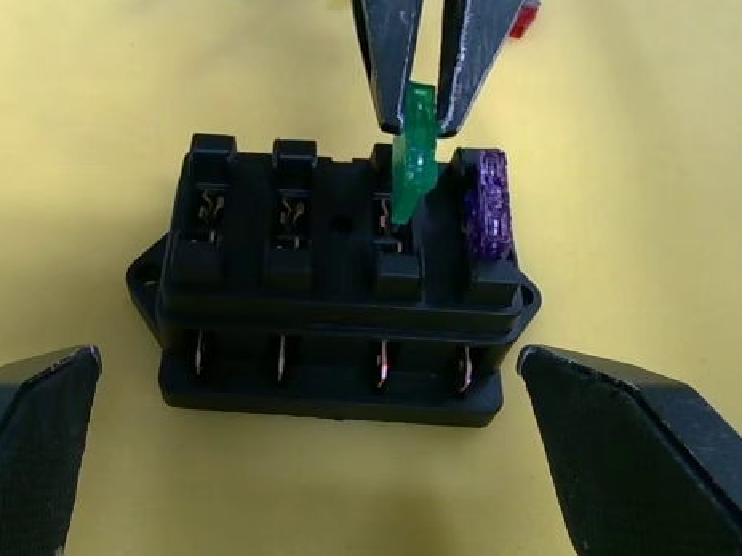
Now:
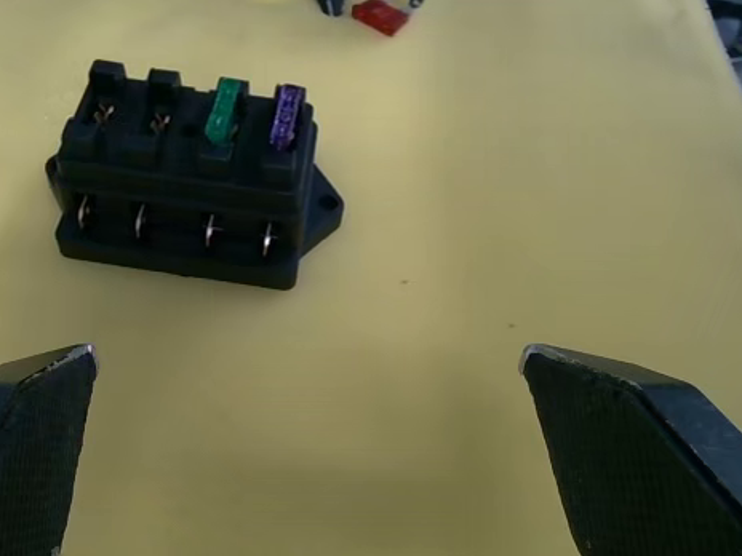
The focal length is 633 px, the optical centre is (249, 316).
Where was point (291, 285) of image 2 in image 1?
[490, 419]
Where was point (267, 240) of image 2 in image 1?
[468, 373]
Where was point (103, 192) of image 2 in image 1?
[229, 327]
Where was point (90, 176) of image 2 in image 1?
[211, 309]
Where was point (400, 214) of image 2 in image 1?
[606, 296]
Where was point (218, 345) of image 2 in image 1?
[412, 526]
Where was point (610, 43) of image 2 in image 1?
out of view
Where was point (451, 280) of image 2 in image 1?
[702, 390]
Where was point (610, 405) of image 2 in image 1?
on the gripper
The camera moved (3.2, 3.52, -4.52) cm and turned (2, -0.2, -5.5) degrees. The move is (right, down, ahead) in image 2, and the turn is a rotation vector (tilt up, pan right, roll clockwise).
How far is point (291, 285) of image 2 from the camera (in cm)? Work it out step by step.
In image 1: (490, 419)
Lens distortion: small
With the camera's turn undone = (490, 419) rotated by (-2, 0.2, 5.5) degrees = (482, 465)
Parallax in x = 482 - 291 = 191 px
Pixels from centre = 482 - 249 = 233 px
Depth = (focal length * move right - pixels from centre * move ahead) / parallax = (633 * 3.2 - 233 * (-4.52)) / 191 = (2025.6 - (-1053.16)) / 191 = 3078.76 / 191 = 16.1 cm
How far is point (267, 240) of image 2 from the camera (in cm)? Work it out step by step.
In image 1: (468, 373)
Lens distortion: small
With the camera's turn undone = (468, 373) rotated by (-2, 0.2, 5.5) degrees = (464, 416)
Parallax in x = 464 - 267 = 197 px
Pixels from centre = 464 - 249 = 215 px
Depth = (focal length * move right - pixels from centre * move ahead) / parallax = (633 * 3.2 - 215 * (-4.52)) / 197 = (2025.6 - (-971.8)) / 197 = 2997.4 / 197 = 15.2 cm
